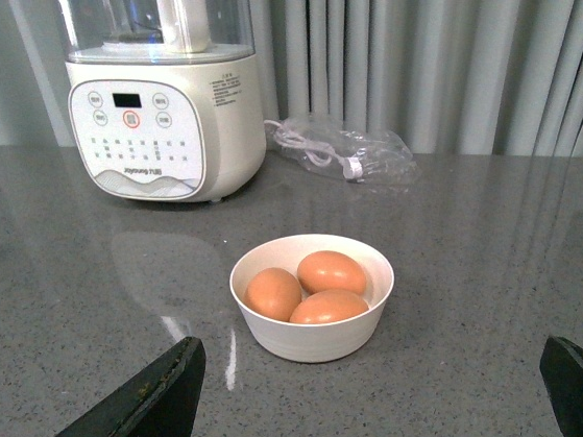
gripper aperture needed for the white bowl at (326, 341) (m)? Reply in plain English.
To fit around the white bowl at (326, 341), the fingers should spread 0.109 meters.

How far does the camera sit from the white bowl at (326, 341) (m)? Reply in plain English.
From where the picture was taken, the white bowl at (326, 341) is about 0.272 meters away.

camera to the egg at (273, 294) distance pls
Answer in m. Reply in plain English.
The distance from the camera to the egg at (273, 294) is 0.296 meters.

